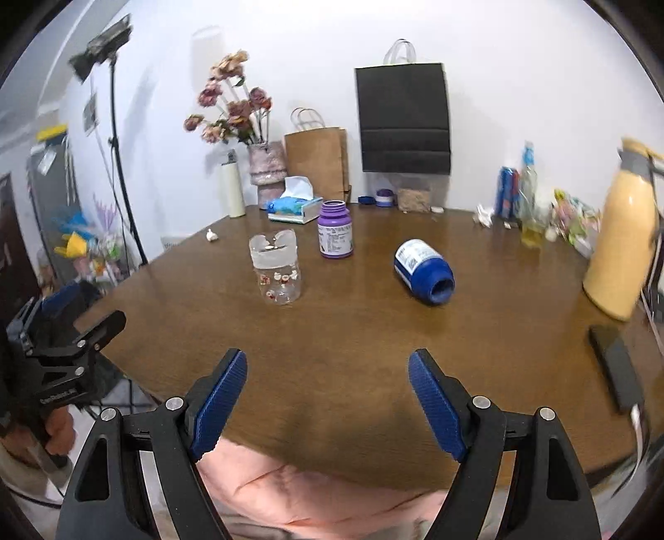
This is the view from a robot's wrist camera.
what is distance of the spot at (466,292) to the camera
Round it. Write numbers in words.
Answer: Fourteen inches
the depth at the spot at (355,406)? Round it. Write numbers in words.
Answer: Eight inches
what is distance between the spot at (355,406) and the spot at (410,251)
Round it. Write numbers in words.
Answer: Nine inches
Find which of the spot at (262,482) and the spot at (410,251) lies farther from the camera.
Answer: The spot at (410,251)
